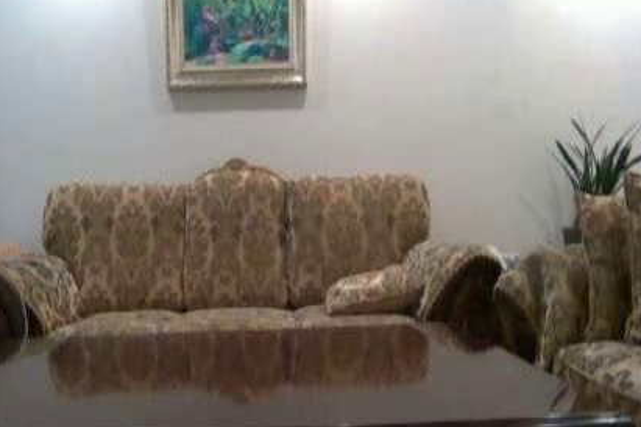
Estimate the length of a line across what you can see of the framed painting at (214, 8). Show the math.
True size ≈ 76.3 cm
Edges: (165, 9), (302, 7)
Size in the image = √((302 − 165)² + (9 − 7)²) = 137 px
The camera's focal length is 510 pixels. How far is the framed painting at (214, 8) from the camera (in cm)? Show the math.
Depth = focal length × true size ÷ size in the image = 510 × 76.3 ÷ 137 = 284.0 cm
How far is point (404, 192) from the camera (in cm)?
261.3
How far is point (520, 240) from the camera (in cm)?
293.0
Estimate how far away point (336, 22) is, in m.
2.858
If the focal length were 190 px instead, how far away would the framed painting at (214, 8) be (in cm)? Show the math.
Depth = focal length × true size ÷ size in the image = 190 × 76.3 ÷ 137 = 105.8 cm
